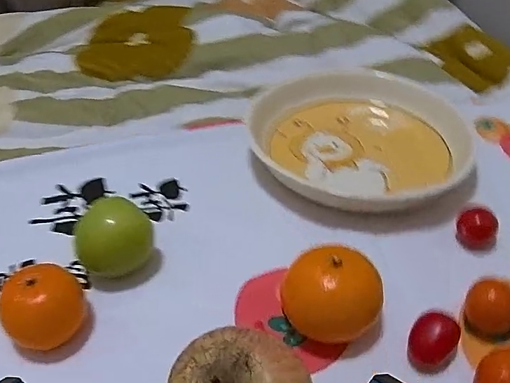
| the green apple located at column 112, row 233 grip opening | 5.4 cm |
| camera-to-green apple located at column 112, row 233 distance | 34.2 cm |
